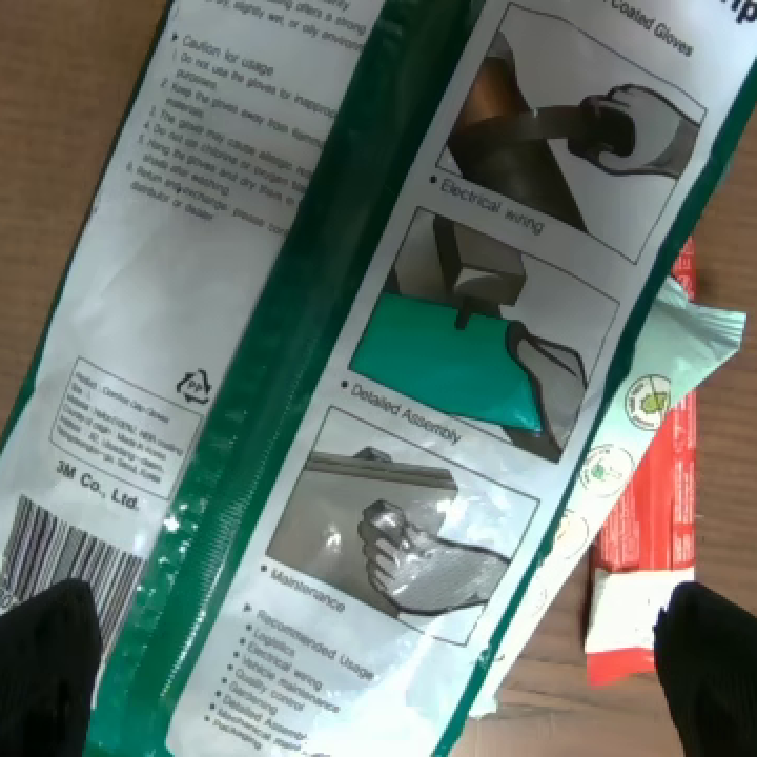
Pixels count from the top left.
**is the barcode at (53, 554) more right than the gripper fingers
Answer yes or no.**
No

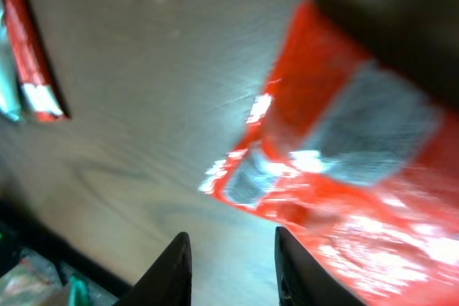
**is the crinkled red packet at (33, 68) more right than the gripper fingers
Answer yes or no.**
No

